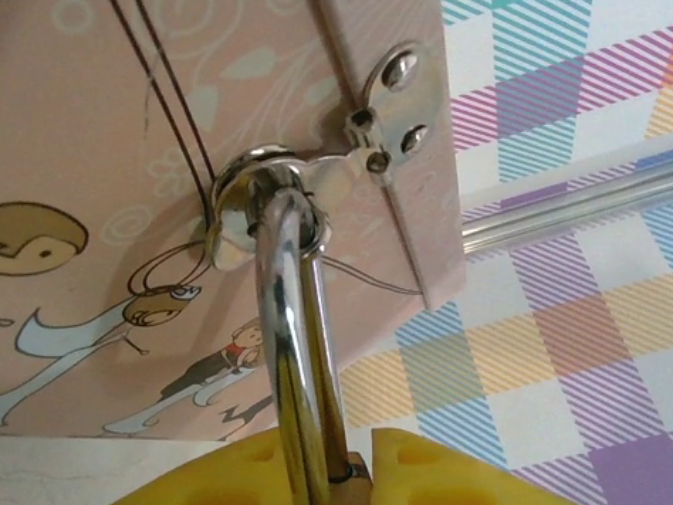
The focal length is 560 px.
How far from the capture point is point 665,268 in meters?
0.694

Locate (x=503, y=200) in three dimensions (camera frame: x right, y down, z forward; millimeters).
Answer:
(219, -68, 734)

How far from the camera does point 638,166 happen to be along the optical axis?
0.719 meters

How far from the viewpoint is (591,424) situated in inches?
25.02

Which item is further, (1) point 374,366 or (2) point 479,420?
(1) point 374,366

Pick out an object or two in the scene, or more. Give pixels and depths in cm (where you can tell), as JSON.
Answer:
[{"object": "riveted clasp plate", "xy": [395, 100]}, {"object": "padlock", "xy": [290, 335], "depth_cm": 4.6}, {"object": "small metal ring", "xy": [257, 169]}]

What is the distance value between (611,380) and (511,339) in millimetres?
120

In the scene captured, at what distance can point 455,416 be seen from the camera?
2.228 ft

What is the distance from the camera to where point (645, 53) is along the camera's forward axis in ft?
1.803

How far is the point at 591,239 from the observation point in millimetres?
735

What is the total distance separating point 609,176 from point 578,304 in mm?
173

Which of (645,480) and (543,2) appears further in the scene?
(645,480)

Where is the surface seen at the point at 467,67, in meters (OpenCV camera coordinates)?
(0.123, -0.174, 0.522)

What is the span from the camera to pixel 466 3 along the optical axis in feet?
1.519

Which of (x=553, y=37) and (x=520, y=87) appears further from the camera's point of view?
(x=520, y=87)

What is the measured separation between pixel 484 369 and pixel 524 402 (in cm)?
6.0

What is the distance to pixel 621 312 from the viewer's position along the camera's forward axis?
68.4cm

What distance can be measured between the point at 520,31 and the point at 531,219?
1.000ft
